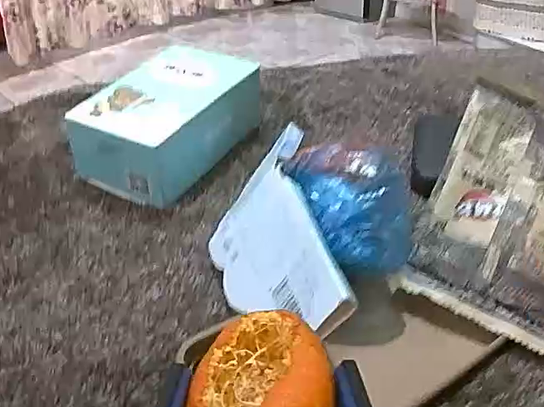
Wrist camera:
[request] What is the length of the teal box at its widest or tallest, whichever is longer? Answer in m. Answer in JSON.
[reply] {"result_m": 0.127}
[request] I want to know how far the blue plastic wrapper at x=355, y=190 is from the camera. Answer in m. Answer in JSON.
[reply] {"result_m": 0.214}
